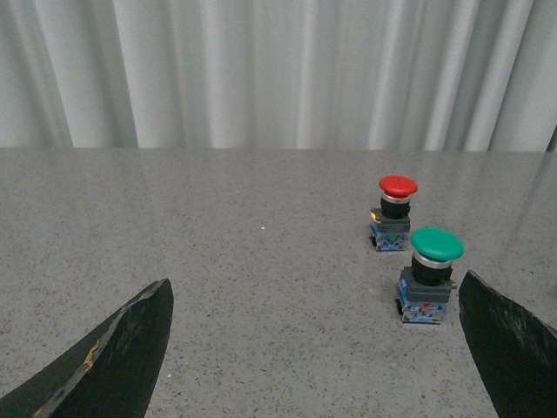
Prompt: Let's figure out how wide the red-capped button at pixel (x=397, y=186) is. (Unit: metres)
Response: Roughly 0.037 m

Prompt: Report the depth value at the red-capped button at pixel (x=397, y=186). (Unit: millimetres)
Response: Roughly 344 mm

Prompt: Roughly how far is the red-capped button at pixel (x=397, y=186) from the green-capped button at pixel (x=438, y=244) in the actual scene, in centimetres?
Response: Roughly 9.6 cm

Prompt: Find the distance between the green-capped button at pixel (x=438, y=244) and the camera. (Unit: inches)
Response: Roughly 10.3 in

